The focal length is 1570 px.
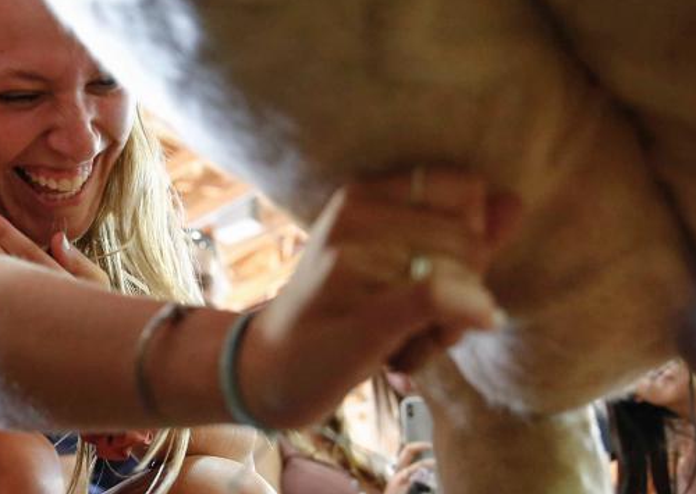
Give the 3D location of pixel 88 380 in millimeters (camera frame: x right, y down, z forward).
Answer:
(-107, 55, 638)

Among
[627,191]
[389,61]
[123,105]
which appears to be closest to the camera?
[389,61]

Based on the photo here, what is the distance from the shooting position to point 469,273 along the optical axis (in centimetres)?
59

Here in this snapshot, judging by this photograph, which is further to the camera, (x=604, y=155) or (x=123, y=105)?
(x=123, y=105)

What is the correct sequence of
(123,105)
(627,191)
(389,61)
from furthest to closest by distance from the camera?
(123,105) > (627,191) > (389,61)

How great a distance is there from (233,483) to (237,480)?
12 millimetres

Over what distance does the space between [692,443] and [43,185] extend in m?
1.39

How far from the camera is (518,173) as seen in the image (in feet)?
2.07

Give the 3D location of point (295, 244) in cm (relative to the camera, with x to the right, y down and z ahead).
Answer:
(-27, -1, 816)

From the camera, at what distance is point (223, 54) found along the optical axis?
57cm

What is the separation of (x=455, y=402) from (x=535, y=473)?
58mm

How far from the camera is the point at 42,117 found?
3.95ft

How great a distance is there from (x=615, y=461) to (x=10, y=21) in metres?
1.18

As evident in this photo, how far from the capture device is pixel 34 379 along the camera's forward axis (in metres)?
0.64

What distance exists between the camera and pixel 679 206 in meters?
0.71

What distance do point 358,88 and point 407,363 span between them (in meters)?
0.11

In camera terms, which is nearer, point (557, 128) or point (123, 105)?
point (557, 128)

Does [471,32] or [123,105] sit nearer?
[471,32]

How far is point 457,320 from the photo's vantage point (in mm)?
584

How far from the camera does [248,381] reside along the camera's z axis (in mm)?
606

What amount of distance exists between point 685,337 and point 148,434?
55 cm

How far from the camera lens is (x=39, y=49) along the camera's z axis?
1189 mm

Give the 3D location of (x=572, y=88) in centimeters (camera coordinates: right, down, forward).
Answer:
(9, -6, 65)
